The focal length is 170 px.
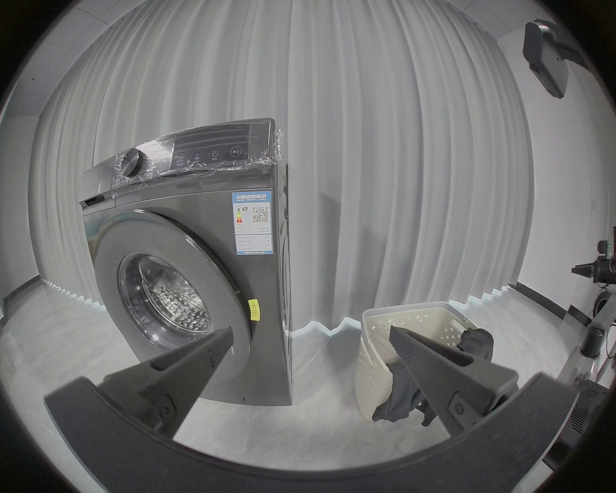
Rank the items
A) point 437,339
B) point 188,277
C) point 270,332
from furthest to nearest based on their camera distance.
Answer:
1. point 437,339
2. point 270,332
3. point 188,277

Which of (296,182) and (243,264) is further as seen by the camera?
(296,182)

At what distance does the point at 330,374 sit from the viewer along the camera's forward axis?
614 millimetres

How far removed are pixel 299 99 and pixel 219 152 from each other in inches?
22.31

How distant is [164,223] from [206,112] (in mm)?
683

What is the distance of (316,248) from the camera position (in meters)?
0.811

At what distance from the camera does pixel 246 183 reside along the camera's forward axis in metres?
0.259

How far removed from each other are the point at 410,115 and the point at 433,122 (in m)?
0.171

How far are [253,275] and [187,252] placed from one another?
12.6cm

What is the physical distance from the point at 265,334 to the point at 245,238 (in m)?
0.224

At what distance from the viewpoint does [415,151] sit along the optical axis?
2.140ft

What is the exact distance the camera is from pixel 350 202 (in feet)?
2.328

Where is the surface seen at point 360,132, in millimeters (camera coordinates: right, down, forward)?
(235, -512, 644)

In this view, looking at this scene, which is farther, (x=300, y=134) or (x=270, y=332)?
(x=300, y=134)

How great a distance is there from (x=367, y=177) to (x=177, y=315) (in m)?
0.924

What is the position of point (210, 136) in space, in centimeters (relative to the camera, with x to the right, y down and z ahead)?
(-16.8, -18.9, 23.1)

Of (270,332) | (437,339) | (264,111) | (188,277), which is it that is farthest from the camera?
(264,111)

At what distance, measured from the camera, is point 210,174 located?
0.244 metres

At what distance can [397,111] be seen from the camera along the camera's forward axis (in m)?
0.565

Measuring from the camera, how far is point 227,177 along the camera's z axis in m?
0.251

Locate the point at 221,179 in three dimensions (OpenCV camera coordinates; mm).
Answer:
(-146, -113, 251)

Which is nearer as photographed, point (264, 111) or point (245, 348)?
point (245, 348)

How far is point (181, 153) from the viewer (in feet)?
0.751
